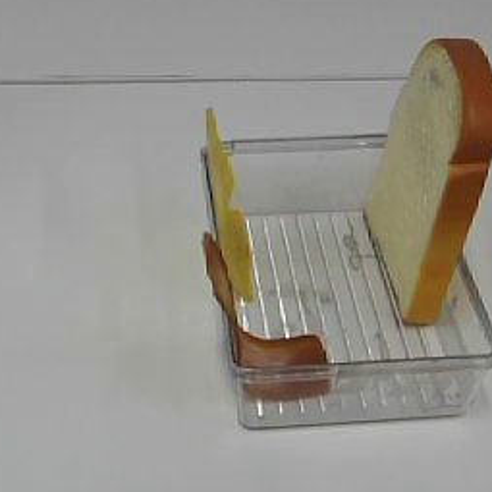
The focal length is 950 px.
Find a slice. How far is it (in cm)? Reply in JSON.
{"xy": [444, 134], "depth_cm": 47.8}
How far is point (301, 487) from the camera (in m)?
0.463
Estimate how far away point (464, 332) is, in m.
0.517
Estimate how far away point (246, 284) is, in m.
0.548
